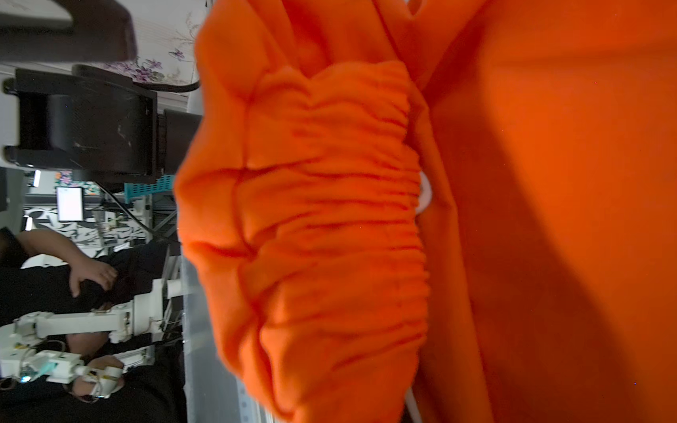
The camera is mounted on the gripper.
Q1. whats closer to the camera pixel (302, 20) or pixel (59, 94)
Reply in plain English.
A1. Going with pixel (302, 20).

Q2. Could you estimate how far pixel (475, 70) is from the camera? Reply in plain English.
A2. Approximately 0.065 m.

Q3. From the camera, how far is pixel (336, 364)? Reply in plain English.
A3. Roughly 0.066 m from the viewpoint.

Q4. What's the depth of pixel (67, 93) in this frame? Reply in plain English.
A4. Approximately 0.204 m.

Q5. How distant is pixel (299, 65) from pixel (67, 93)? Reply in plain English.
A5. 0.242 m

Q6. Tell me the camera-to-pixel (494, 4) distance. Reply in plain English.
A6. Roughly 0.060 m from the viewpoint.

